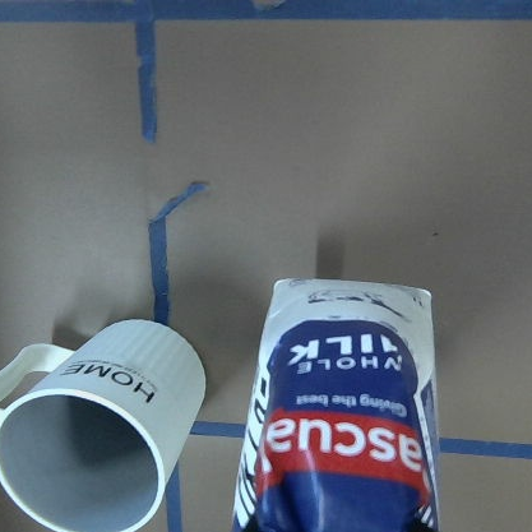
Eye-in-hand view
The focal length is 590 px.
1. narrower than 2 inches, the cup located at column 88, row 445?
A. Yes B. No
B
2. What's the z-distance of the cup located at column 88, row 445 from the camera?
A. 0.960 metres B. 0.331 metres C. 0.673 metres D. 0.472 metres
B
